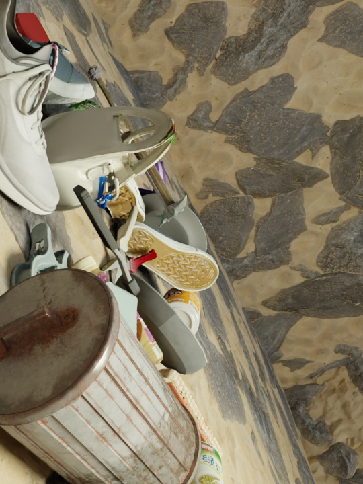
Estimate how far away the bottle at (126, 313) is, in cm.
80.3
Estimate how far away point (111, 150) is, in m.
0.792
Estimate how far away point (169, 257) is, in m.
1.145
